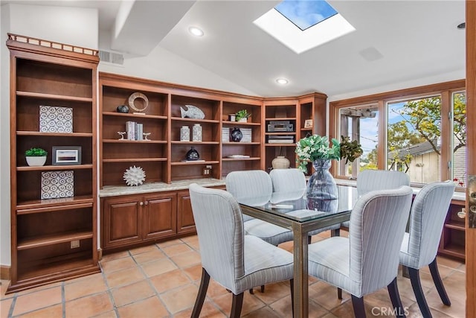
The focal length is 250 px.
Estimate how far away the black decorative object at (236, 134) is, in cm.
443.8
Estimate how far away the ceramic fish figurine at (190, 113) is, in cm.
394.4
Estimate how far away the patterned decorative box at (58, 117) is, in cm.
253.9
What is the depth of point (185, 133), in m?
3.918
